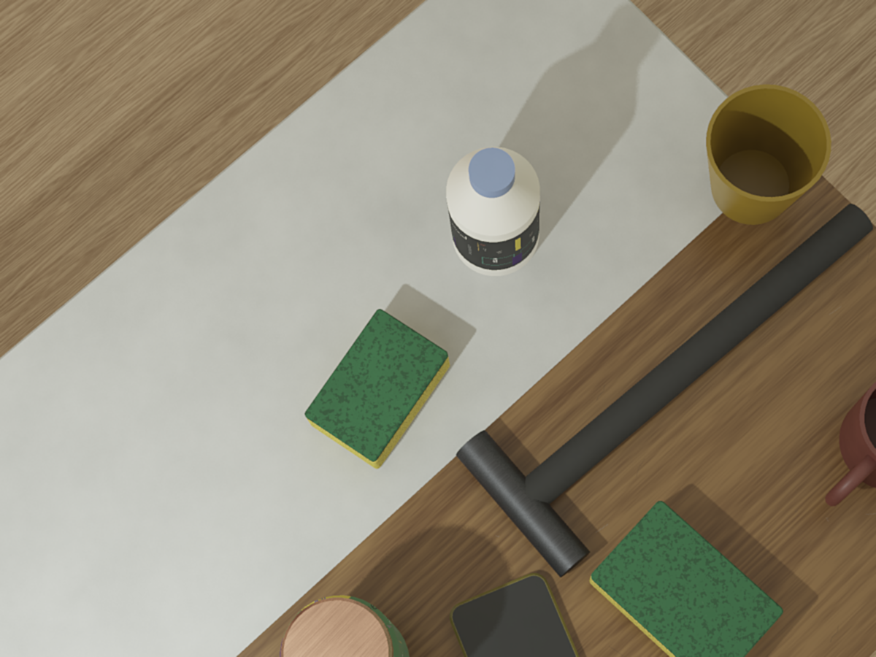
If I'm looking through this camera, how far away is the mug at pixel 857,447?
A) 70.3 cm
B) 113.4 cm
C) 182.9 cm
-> B)
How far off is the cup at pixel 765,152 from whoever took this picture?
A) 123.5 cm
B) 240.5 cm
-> A)
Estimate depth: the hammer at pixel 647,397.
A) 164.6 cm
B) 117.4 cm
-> B)
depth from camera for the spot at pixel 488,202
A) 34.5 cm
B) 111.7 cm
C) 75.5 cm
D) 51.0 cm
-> B)
